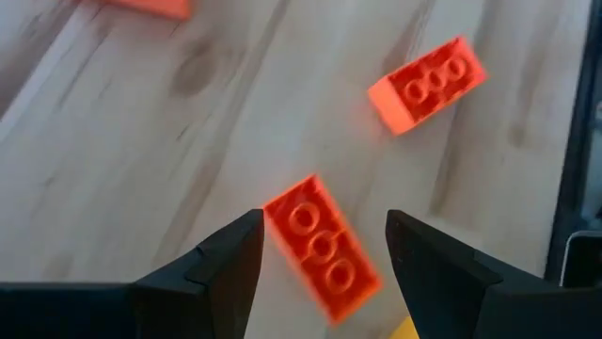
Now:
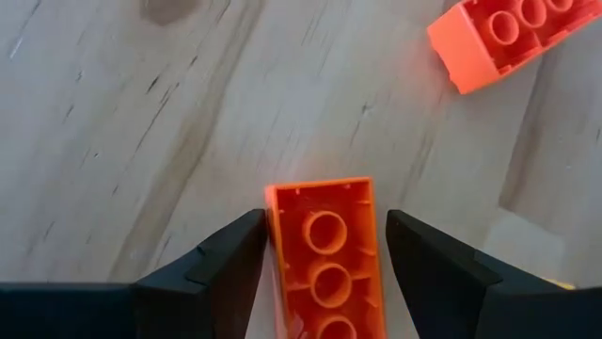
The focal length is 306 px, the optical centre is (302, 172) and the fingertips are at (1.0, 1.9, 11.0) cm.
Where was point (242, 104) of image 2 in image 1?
[241, 147]
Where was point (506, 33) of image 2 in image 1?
[418, 95]
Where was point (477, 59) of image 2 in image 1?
[399, 113]
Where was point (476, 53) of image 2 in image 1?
[398, 109]
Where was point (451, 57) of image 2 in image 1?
[383, 111]
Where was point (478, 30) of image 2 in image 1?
[399, 94]
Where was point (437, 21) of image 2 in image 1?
[373, 87]
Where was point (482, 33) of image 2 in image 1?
[401, 96]
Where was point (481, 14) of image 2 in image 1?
[400, 83]
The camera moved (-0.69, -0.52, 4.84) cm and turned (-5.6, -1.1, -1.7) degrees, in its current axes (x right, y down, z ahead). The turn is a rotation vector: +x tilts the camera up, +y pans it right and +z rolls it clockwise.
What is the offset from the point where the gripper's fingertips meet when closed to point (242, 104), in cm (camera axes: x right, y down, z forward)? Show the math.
Match in image 1: (241, 147)
Lens distortion: small
With the camera's turn undone = (241, 147) rotated by (5.6, 1.1, 1.7) degrees = (248, 115)
Disparity in y = 115 - 104 = 11 px
Pixels from centre = 115 - 172 = -57 px
Depth = (focal length * move down - pixels from centre * move ahead) / disparity = (306 * (-0.52) - (-57) * 4.84) / 11 = (-159.12 - (-275.88)) / 11 = 116.76 / 11 = 10.6 cm
Right of the camera = (x - centre x) * depth / focal length = (242 - 302) * 10.6 / 306 = -2.1 cm
Down from the camera = (y - centre y) * depth / focal length = (104 - 172) * 10.6 / 306 = -2.4 cm
Offset = (right, down, depth) - fingertips = (-2.1, -2.4, 10.6) - (1.0, 1.9, 11.0) = (-3.1, -4.3, -0.4) cm
Between the fingers? no
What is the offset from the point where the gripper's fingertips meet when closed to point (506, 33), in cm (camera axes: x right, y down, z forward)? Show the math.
Match in image 1: (418, 95)
Lens distortion: small
With the camera's turn undone = (418, 95) rotated by (5.6, 1.1, 1.7) degrees = (431, 65)
Disparity in x = 431 - 506 = -75 px
Pixels from centre = 431 - 302 = 129 px
Depth = (focal length * move right - pixels from centre * move ahead) / disparity = (306 * (-0.69) - 129 * 4.84) / (-75) = (-211.14 - 624.36) / (-75) = -835.5 / (-75) = 11.1 cm
Right of the camera = (x - centre x) * depth / focal length = (506 - 302) * 11.1 / 306 = 7.4 cm
Down from the camera = (y - centre y) * depth / focal length = (33 - 172) * 11.1 / 306 = -5.0 cm
Offset = (right, down, depth) - fingertips = (7.4, -5.0, 11.1) - (1.0, 1.9, 11.0) = (6.4, -6.9, 0.1) cm
Between the fingers? no
